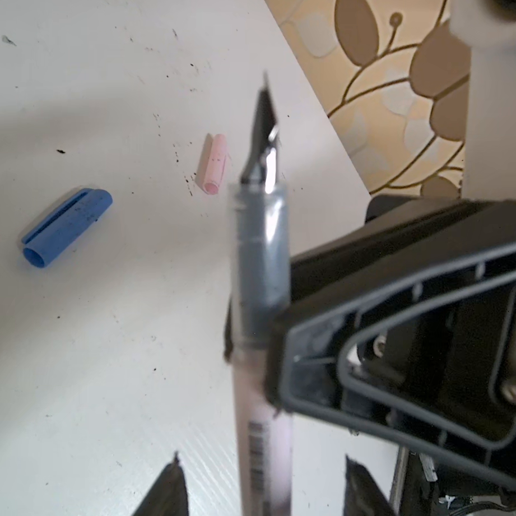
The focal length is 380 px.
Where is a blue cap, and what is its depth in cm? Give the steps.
Location: (65, 228)
Edge pixels: (26, 259), (102, 189)
Apparent size = √((102 − 26)² + (259 − 189)²) = 103 px
True size ≈ 5.6 cm
Distance = focal length × true size / apparent size = 380 × 5.6 / 103 = 20.7 cm
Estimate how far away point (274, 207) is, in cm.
6.0
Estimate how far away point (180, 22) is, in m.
0.354
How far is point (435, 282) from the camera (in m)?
0.076
